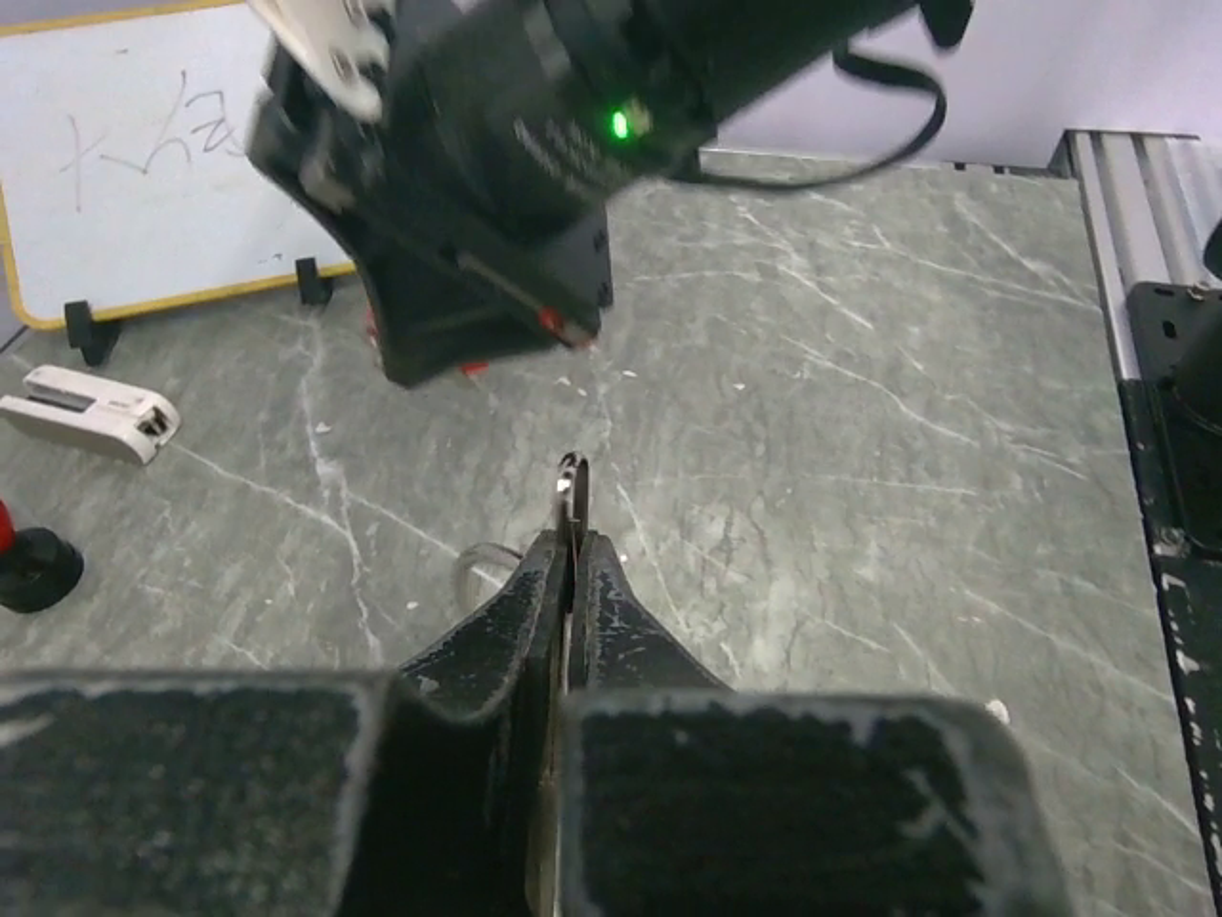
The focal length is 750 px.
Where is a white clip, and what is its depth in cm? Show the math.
Location: (111, 419)
Endpoints: (80, 448), (99, 378)
Apparent size = √((99 - 80)² + (448 - 378)²) = 73 px
Actual size ≈ 4.3 cm
Depth = focal length · actual size / apparent size = 750 · 4.3 / 73 = 44.2 cm
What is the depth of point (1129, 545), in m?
0.364
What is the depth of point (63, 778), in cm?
3.3
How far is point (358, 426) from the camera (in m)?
0.447
